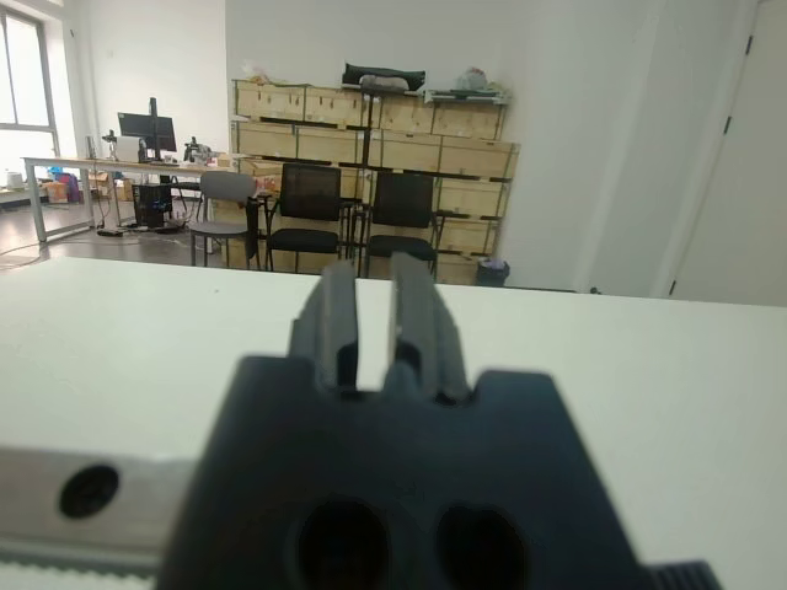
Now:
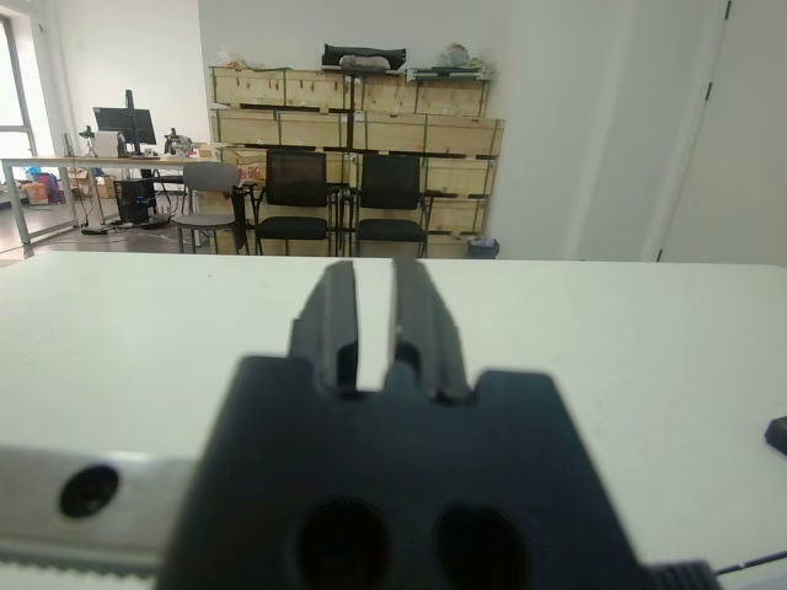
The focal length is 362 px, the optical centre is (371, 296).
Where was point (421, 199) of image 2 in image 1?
[432, 218]
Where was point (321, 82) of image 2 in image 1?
[340, 100]
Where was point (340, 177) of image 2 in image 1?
[353, 193]
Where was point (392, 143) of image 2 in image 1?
[407, 162]
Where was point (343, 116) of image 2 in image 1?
[360, 133]
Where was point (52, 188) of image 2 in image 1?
[72, 188]
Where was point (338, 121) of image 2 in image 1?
[355, 138]
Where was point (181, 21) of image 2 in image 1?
[208, 34]
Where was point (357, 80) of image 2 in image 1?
[375, 99]
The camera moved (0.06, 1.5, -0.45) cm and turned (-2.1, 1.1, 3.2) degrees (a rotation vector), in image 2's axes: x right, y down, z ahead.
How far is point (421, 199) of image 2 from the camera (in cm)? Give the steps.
Same point in image 1: (432, 218)
Lens distortion: small
With the camera's turn undone = (432, 218) rotated by (2.1, -1.1, -3.2) degrees = (421, 201)
Disparity in y = 201 − 199 = 2 px, too small to triangulate
Estimated depth ≈ 261.0 cm
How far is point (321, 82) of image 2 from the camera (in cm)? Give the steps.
Same point in image 1: (340, 100)
Lens distortion: small
With the camera's turn undone = (340, 100) rotated by (2.1, -1.1, -3.2) degrees = (321, 84)
Disparity in y = 84 − 82 = 2 px, too small to triangulate
Estimated depth ≈ 262.6 cm
